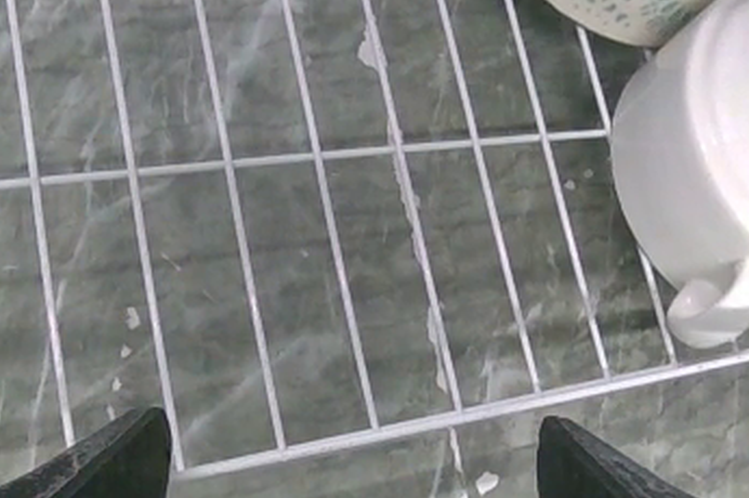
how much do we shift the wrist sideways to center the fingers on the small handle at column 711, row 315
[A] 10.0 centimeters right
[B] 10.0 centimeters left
A
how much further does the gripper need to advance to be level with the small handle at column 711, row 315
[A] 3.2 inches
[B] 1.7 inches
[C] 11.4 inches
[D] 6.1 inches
A
